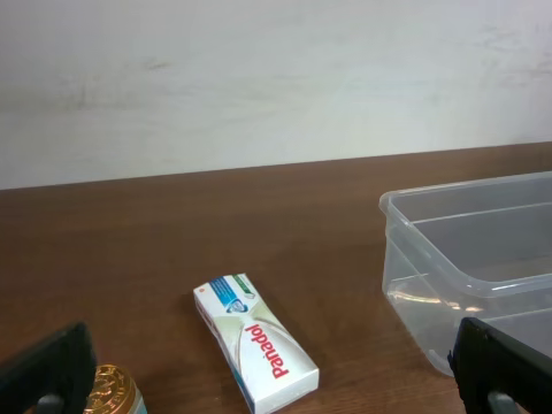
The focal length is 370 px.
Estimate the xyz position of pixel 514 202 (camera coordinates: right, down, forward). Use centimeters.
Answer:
(22.9, -0.4, 35.5)

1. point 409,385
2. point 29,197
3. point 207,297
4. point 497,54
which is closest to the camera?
point 409,385

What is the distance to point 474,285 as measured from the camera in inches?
8.83

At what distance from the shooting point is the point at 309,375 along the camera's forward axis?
256 mm

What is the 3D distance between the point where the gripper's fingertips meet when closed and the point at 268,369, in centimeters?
17.8

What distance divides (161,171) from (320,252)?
0.317 meters

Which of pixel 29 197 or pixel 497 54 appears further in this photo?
pixel 497 54

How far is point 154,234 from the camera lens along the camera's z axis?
45.8 cm

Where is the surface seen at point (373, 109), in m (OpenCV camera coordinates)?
(0.164, -0.164, 0.627)

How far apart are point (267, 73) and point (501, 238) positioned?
1.270 ft

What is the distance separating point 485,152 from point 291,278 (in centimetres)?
50.2

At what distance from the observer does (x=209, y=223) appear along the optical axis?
477mm

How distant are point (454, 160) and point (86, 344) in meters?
0.669

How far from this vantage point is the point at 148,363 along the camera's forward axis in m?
0.296

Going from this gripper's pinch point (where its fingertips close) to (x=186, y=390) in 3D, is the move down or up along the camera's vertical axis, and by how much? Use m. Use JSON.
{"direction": "down", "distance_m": 0.102}

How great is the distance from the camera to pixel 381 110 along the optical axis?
24.84 inches

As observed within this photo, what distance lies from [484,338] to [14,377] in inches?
3.76

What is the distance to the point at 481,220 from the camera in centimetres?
35.5

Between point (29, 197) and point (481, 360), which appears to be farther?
point (29, 197)

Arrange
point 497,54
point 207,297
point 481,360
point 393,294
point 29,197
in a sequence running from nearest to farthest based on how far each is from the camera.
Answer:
1. point 481,360
2. point 207,297
3. point 393,294
4. point 29,197
5. point 497,54

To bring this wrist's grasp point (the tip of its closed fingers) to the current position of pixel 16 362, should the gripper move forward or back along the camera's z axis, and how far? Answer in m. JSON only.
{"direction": "back", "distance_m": 0.024}

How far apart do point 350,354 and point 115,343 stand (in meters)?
0.196

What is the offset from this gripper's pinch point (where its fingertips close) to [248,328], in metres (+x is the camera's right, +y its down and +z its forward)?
(-0.020, 0.059, 0.190)

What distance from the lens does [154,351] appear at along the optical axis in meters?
0.306

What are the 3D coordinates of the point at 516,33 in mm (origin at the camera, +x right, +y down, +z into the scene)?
(402, -289, 615)

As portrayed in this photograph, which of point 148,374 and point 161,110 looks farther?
point 161,110

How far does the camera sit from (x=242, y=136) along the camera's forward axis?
1.980 ft
